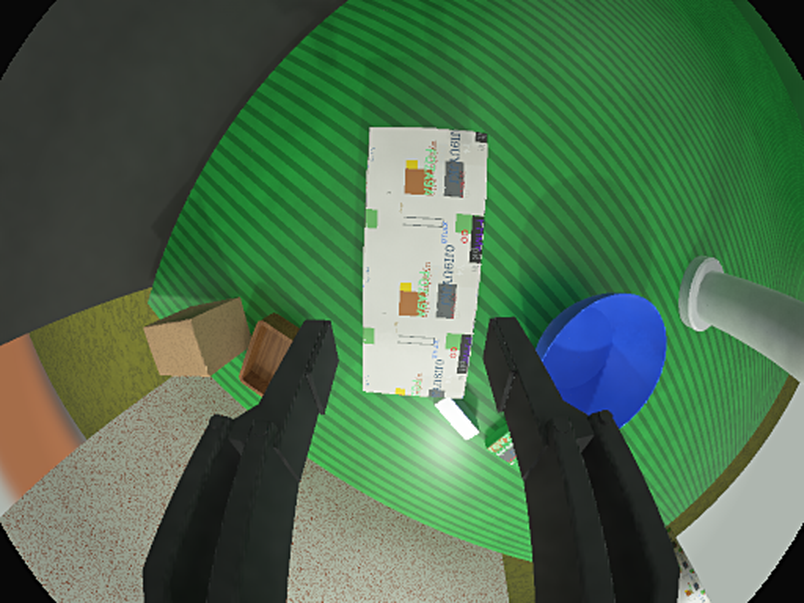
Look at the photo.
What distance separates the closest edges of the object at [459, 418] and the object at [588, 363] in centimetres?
6.1
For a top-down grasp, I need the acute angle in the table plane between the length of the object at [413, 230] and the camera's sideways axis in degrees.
87
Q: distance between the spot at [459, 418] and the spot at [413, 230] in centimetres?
17.3
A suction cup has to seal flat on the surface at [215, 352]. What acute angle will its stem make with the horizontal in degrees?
0
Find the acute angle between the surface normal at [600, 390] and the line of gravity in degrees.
60
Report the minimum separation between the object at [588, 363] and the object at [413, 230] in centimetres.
5.0
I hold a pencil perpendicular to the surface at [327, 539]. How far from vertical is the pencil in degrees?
90
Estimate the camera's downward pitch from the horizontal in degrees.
75
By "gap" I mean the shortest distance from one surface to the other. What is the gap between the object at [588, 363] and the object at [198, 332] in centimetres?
25.6
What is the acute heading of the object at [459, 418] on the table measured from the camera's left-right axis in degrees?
53
